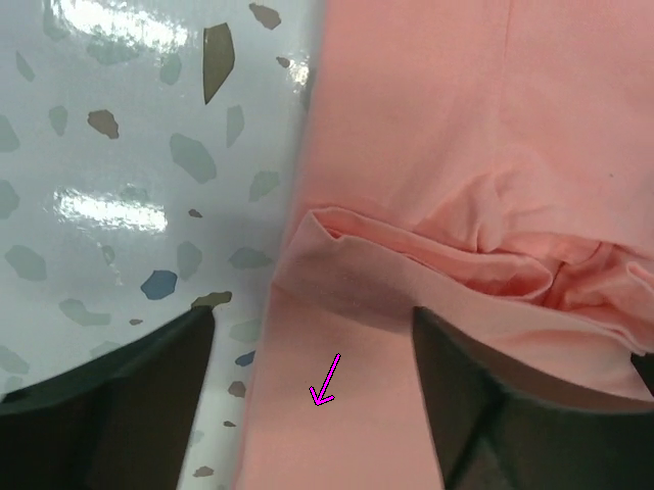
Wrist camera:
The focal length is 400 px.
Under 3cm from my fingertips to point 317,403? No
